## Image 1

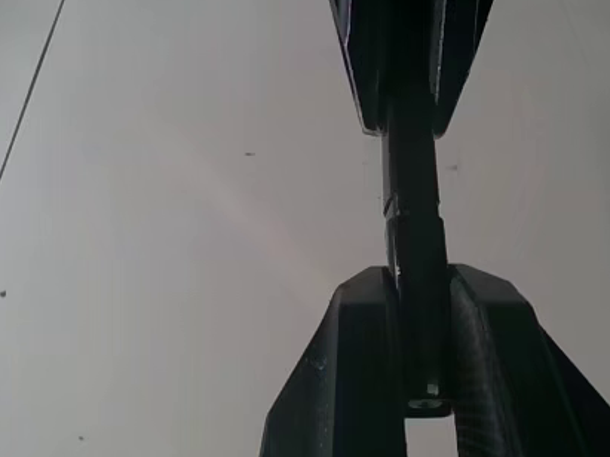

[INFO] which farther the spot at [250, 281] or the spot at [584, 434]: spot at [250, 281]
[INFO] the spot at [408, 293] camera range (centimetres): 9.3
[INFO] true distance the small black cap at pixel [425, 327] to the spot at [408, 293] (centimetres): 0.6
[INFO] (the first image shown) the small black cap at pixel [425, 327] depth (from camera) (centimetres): 9.0
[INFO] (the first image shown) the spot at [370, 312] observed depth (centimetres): 7.6
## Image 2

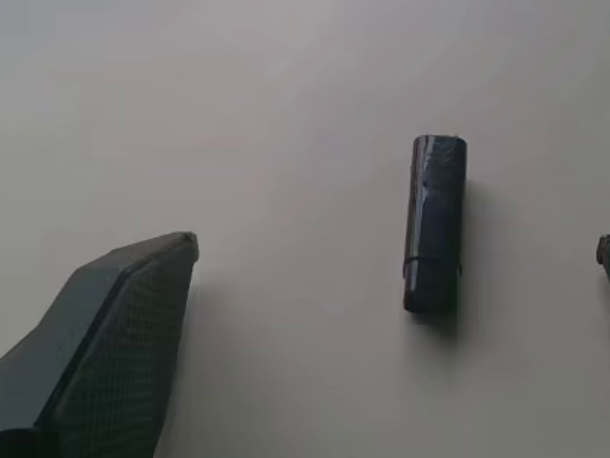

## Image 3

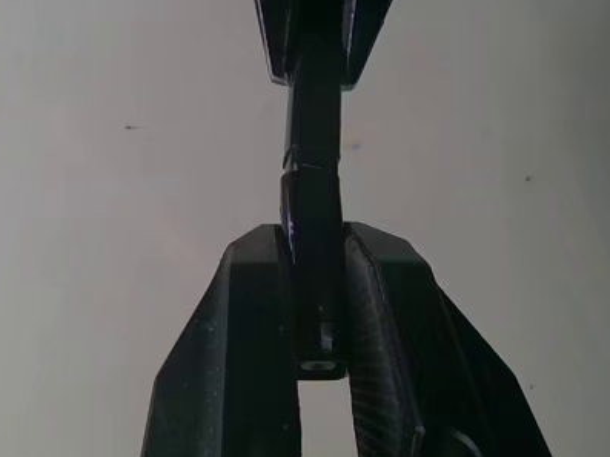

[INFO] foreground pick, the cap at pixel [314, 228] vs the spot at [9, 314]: cap at pixel [314, 228]
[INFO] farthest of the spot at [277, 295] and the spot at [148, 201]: spot at [148, 201]
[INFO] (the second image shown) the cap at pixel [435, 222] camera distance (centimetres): 9.6
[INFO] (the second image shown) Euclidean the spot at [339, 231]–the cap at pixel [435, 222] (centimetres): 2.1
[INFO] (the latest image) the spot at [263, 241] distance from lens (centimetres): 8.6
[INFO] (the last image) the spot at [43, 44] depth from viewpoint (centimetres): 22.2
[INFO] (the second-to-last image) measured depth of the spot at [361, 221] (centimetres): 11.1
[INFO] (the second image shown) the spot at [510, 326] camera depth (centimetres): 9.9
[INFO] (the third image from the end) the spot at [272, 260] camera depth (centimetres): 19.5
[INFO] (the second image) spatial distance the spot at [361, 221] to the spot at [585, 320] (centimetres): 4.3
